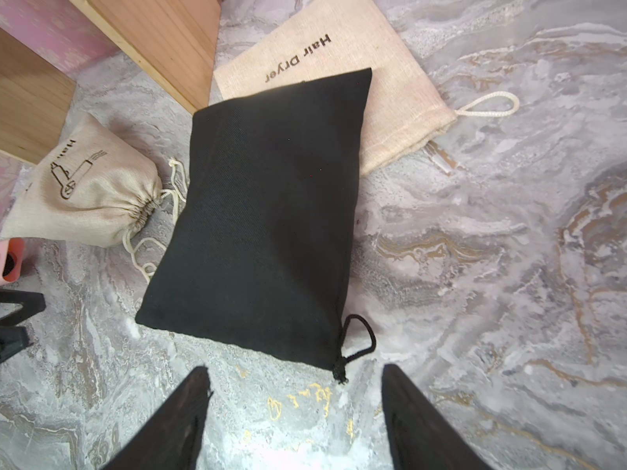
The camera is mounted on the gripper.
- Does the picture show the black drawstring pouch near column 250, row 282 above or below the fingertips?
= above
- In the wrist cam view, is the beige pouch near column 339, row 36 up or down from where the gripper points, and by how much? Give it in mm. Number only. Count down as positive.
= -139
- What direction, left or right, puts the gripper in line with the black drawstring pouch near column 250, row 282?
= left
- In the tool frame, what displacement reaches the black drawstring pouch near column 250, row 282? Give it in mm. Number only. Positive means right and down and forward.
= [-31, 29, 92]
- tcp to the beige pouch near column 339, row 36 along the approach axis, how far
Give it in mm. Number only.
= 307
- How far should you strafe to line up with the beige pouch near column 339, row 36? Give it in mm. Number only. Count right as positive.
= 53
